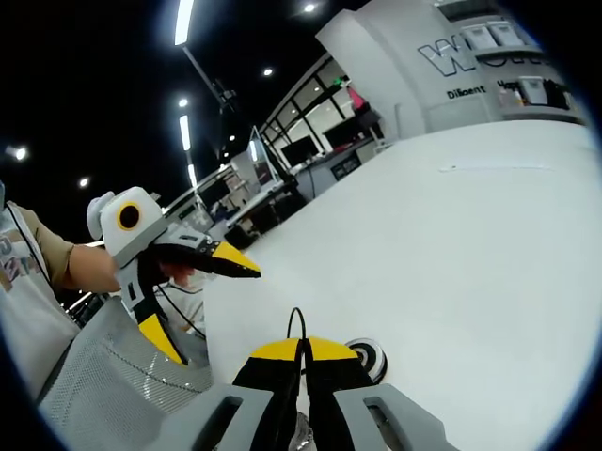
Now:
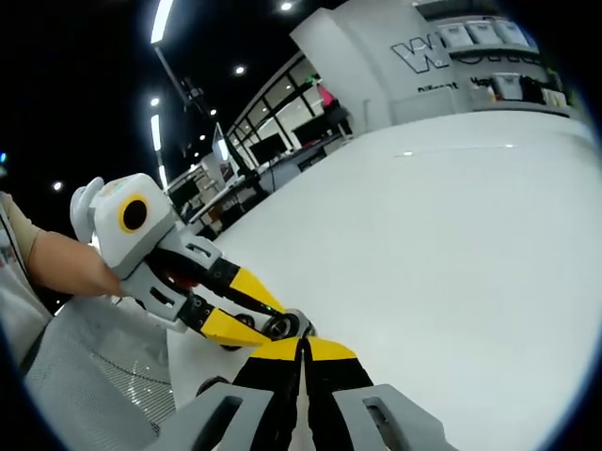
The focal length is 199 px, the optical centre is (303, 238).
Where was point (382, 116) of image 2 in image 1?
[415, 121]
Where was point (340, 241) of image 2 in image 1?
[400, 263]
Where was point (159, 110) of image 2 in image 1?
[187, 111]
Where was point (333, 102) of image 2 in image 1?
[364, 105]
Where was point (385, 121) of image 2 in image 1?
[418, 127]
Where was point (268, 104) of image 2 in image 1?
[297, 106]
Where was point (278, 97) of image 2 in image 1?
[307, 99]
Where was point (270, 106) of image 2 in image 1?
[299, 108]
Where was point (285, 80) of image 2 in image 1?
[313, 82]
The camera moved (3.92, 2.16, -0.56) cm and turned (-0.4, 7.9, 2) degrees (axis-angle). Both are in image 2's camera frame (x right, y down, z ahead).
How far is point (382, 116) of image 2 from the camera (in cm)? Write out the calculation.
Match in image 1: (415, 121)
Lens distortion: too large to triangulate
Depth by eye ≈ 172.3 cm
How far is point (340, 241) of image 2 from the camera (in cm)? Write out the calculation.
Match in image 1: (400, 263)
Lens distortion: too large to triangulate
Depth by eye ≈ 23.1 cm
